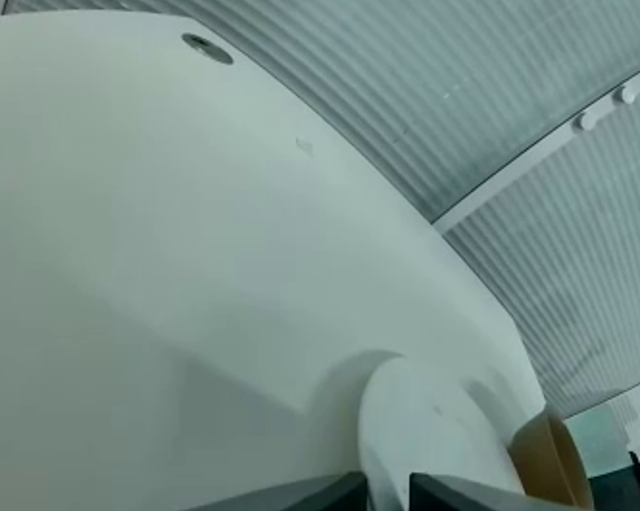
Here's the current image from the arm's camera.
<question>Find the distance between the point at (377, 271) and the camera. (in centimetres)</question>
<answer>24.2 centimetres, roughly.</answer>
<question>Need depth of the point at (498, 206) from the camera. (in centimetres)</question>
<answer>Somewhere near 53.1 centimetres.</answer>
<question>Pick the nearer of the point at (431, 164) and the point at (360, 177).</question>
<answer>The point at (360, 177) is nearer.</answer>
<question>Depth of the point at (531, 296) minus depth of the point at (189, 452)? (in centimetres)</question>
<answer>52.3 centimetres behind.</answer>
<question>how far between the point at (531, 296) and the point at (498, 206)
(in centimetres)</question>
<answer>Around 26.9 centimetres, point to point.</answer>
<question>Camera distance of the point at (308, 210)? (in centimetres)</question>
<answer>Approximately 23.6 centimetres.</answer>
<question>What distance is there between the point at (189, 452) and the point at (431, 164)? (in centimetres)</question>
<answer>I'd say 56.7 centimetres.</answer>
